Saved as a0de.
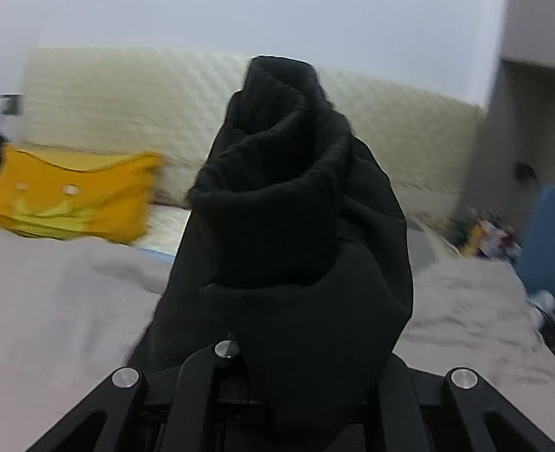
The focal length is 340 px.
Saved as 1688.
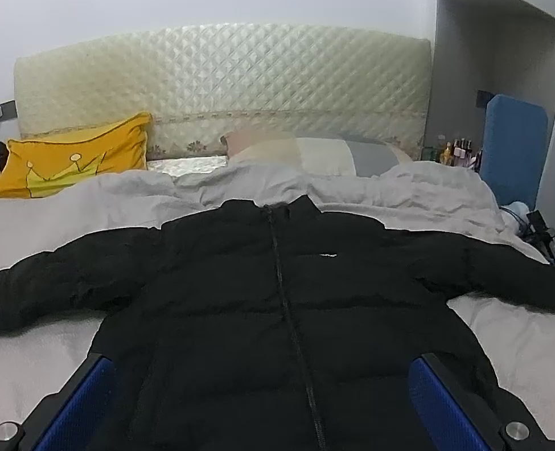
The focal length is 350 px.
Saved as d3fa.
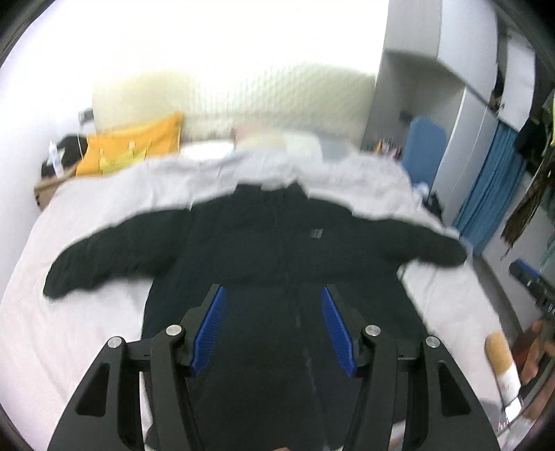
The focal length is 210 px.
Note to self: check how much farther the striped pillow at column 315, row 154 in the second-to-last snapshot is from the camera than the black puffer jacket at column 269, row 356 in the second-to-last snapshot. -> about 27.8 inches
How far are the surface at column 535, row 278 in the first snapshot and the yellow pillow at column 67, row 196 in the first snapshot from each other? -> about 62.4 inches
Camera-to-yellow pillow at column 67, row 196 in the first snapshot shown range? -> about 35.3 inches
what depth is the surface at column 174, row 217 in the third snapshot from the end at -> about 43.1 inches
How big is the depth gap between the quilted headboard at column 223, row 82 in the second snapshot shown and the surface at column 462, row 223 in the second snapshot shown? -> about 16.8 inches
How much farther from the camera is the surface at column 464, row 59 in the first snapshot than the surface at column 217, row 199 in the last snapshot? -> 18.8 inches
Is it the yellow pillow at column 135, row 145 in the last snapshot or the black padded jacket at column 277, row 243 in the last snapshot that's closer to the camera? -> the black padded jacket
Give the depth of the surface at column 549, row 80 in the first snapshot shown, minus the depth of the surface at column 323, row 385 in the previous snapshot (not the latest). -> 20.3 inches
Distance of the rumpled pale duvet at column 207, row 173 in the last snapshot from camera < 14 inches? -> no
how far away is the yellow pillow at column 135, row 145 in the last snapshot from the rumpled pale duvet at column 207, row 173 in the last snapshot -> about 21.0 inches
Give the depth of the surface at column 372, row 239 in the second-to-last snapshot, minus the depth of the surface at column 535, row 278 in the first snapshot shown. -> -8.9 inches
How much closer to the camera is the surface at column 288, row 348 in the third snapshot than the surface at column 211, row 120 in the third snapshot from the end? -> 28.8 inches
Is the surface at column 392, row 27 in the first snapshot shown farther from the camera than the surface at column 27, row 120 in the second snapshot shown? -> no
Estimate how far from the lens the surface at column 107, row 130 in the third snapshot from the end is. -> about 39.8 inches
